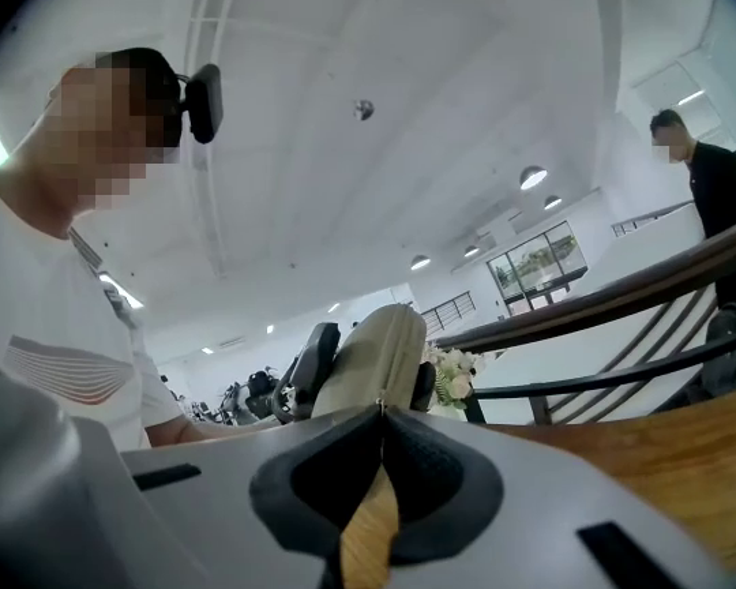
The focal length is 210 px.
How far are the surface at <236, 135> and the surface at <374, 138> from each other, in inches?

68.6 in

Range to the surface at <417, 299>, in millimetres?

6608 mm

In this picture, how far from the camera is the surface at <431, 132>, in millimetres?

2591 mm

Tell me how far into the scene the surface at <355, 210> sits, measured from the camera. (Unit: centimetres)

382.1 cm

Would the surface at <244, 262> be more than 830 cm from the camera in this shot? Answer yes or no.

No

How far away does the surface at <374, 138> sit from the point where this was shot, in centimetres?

251.1 cm

